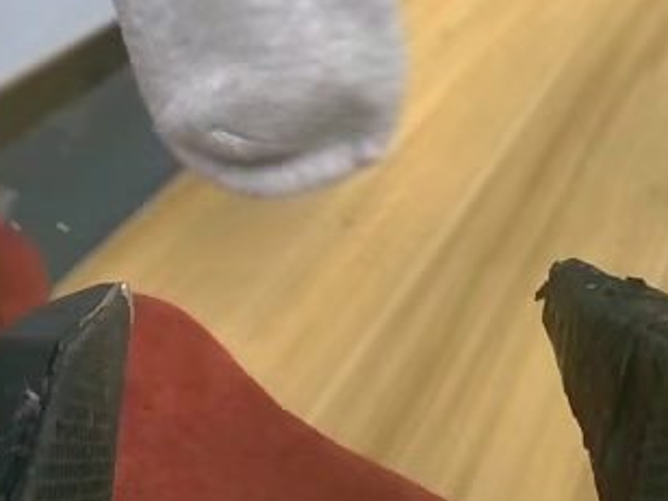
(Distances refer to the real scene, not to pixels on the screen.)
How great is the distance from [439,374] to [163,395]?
0.092 m

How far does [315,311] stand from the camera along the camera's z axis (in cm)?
29.7

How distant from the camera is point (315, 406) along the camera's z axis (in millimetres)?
273

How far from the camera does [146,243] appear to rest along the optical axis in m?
0.305

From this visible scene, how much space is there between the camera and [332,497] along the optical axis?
25.2cm

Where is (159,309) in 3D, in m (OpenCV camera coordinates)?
(-0.059, 0.019, 0.279)

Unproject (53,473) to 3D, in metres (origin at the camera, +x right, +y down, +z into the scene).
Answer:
(-0.022, 0.018, 0.066)

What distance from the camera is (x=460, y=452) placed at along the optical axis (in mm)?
272

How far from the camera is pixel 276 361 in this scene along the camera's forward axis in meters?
0.281

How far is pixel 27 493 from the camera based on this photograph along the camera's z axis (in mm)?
61

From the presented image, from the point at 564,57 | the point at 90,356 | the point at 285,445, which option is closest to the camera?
the point at 90,356

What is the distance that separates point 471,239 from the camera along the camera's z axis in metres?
0.332

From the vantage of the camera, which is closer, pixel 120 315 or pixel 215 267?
pixel 120 315

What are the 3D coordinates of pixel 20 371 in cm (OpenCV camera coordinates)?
(-2.7, 1.0, 7.0)

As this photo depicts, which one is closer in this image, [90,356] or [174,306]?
[90,356]

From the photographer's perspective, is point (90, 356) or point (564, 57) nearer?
point (90, 356)

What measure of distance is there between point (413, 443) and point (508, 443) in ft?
0.104

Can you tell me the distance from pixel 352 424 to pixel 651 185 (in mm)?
183

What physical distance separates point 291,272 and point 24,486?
24.6cm

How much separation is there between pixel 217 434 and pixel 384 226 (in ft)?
0.362

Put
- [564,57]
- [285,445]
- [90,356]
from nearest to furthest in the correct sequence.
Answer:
[90,356] < [285,445] < [564,57]

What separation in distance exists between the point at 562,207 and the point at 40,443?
31.2 centimetres

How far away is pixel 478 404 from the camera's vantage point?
0.284 meters
